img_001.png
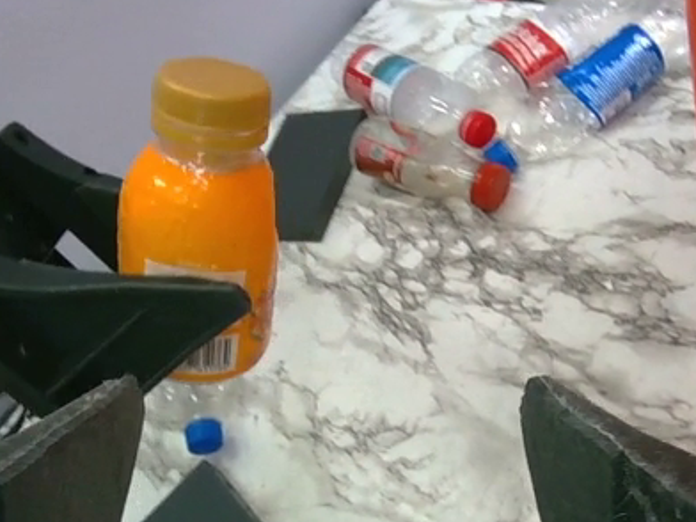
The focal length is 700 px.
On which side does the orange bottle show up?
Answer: left
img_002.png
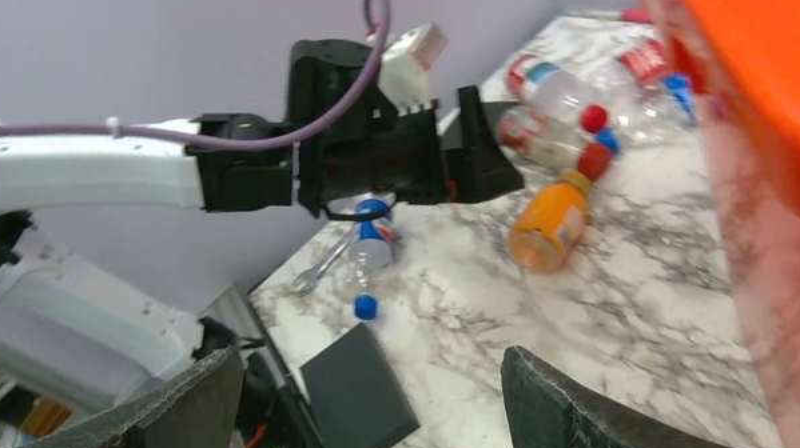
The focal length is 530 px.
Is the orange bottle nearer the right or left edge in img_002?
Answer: right
